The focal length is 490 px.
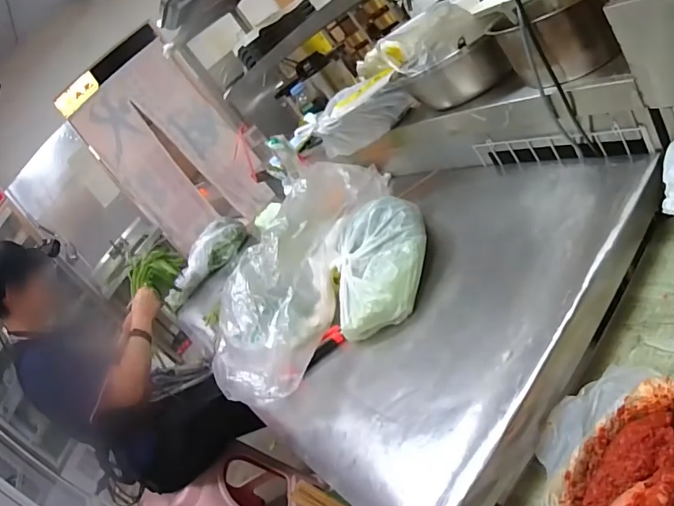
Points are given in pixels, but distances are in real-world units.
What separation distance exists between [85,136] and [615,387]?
3990mm

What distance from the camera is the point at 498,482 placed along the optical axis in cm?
44.8

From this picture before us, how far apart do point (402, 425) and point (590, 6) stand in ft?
2.024

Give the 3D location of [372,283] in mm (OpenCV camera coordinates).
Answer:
(51, 44, 697)

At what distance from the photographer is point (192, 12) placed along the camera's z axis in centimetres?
138.2

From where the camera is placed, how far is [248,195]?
13.030 ft

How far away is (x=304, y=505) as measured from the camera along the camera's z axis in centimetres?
105.2

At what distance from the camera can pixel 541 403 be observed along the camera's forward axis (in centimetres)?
46.7

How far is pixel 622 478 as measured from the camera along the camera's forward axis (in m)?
0.350

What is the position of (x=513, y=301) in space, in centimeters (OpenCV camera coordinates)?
(21.4, 5.9, 56.4)

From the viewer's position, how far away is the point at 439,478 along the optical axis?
0.440 meters

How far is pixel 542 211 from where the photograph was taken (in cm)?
66.2

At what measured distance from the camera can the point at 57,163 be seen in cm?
333.7

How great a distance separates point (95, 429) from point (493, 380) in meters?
1.111

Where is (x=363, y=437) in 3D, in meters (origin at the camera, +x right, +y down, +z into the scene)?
(0.024, 0.220, 0.556)
